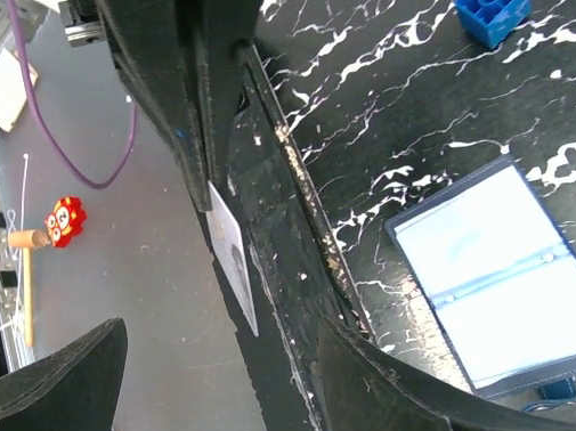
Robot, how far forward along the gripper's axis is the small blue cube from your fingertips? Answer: 25.5 centimeters.
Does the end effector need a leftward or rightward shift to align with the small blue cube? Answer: Right.
